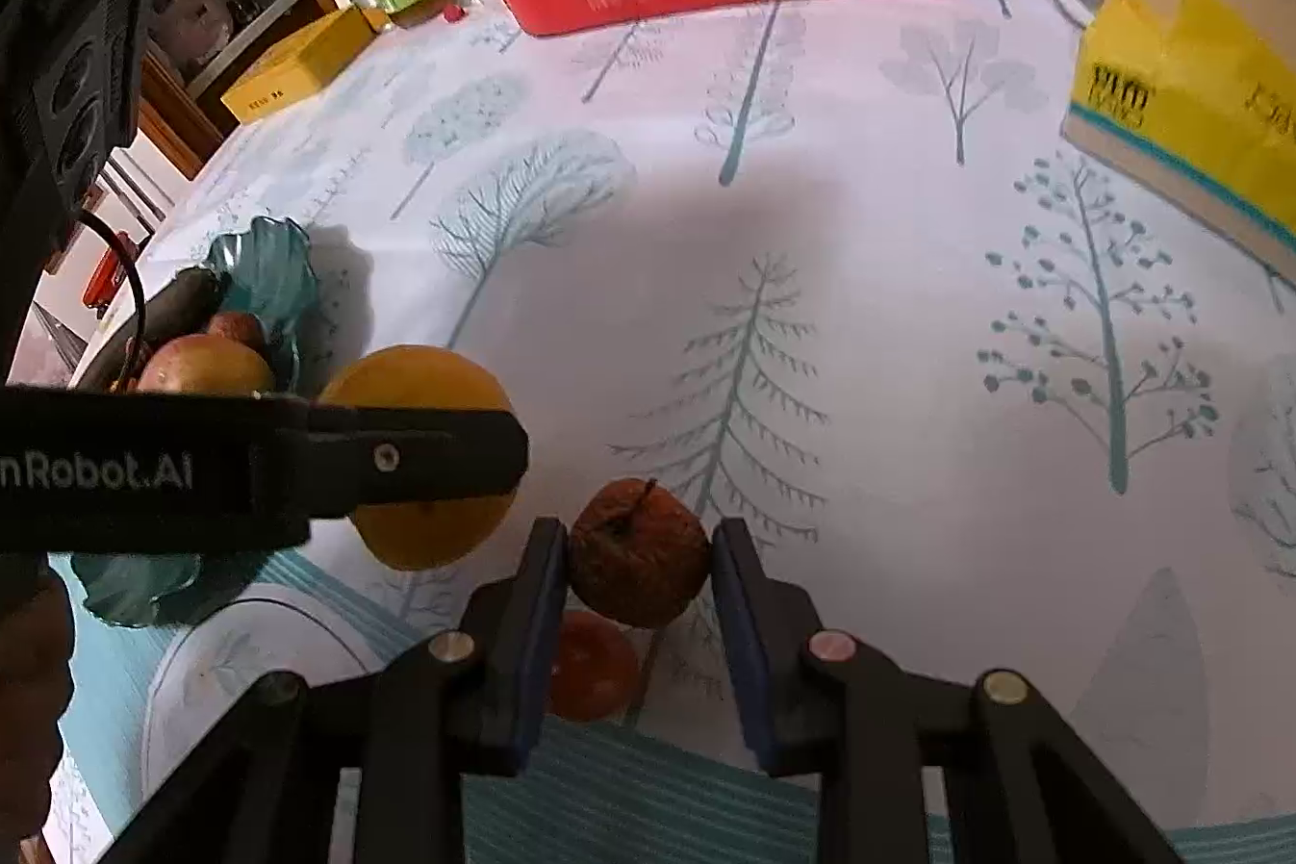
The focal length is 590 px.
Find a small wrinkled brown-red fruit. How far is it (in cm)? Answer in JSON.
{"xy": [638, 563], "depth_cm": 10.7}
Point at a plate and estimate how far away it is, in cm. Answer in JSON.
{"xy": [269, 628], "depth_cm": 17.7}
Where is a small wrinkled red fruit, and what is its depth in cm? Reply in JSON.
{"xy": [596, 672], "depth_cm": 12.0}
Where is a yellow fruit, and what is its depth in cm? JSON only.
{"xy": [194, 364], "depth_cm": 17.9}
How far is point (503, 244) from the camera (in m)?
0.233
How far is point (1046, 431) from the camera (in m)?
0.131
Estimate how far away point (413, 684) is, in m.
0.067
